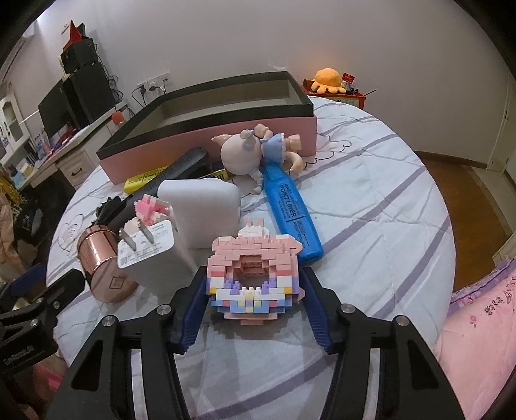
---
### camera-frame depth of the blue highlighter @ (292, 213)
Approx. 0.14 meters.

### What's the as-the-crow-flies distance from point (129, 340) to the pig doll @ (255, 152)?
Approx. 0.16 meters.

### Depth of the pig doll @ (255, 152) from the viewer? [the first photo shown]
Approx. 0.17 meters.

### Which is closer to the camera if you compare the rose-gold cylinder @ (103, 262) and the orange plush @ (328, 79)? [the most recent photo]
The rose-gold cylinder.

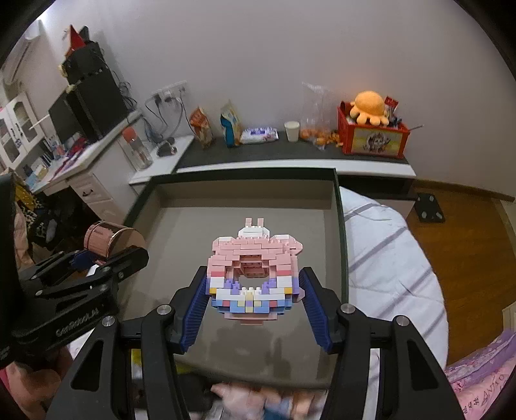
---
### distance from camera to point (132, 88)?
Approx. 0.84 meters.

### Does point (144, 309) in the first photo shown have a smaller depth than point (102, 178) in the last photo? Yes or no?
Yes.

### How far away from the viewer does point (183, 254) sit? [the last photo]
Approx. 0.26 meters.

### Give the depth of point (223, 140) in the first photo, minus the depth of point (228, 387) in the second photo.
0.05 meters.

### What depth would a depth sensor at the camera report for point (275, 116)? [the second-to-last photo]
Approx. 0.17 meters.

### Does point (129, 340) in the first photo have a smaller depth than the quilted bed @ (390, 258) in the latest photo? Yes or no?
Yes.

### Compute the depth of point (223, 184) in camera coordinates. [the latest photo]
Approx. 0.28 meters.

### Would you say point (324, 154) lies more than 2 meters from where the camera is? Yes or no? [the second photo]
No.

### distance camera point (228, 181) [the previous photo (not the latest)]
Approx. 0.19 meters.

